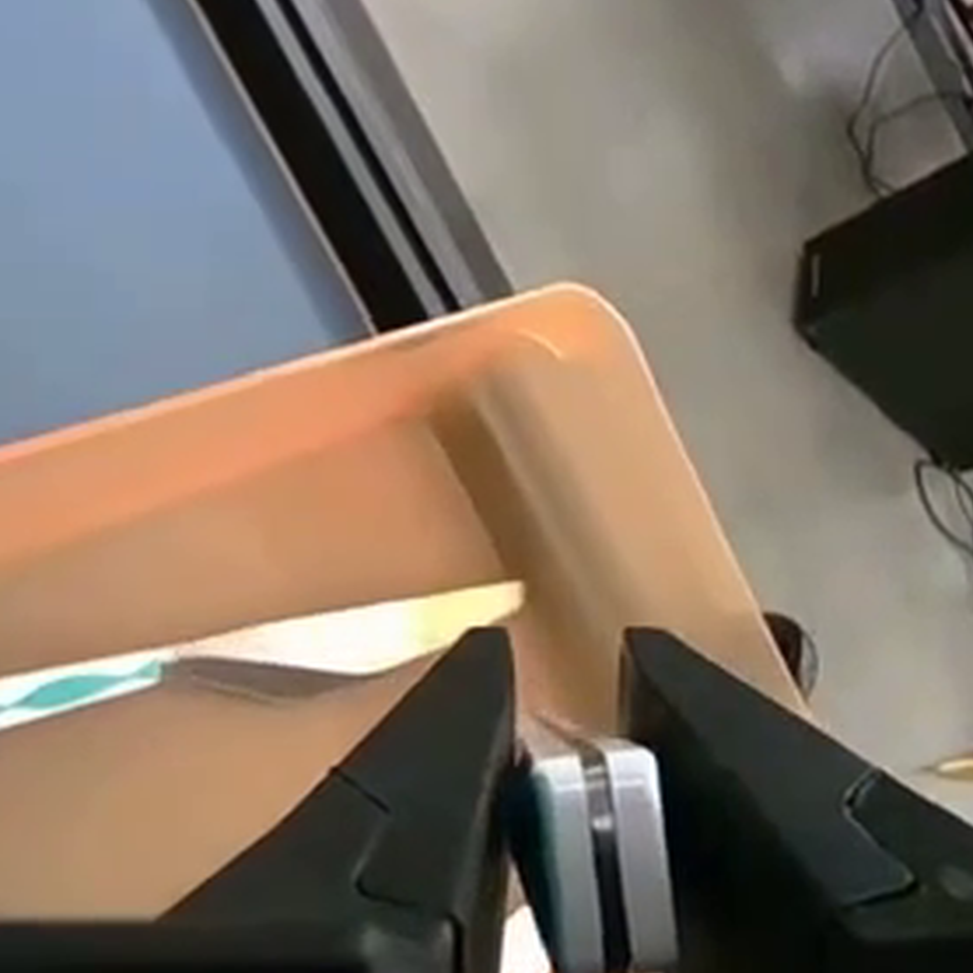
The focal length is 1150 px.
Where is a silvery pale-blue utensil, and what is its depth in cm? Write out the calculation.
Pixel: (586, 862)
Endpoints: (522, 868), (665, 852)
Size in pixels = √((665 − 522)² + (868 − 852)²) = 144 px
True size ≈ 1.0 cm
Distance = focal length × true size / size in pixels = 1150 × 1.0 / 144 = 8.0 cm
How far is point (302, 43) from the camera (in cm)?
31.5
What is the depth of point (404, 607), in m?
0.290
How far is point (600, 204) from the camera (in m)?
1.999
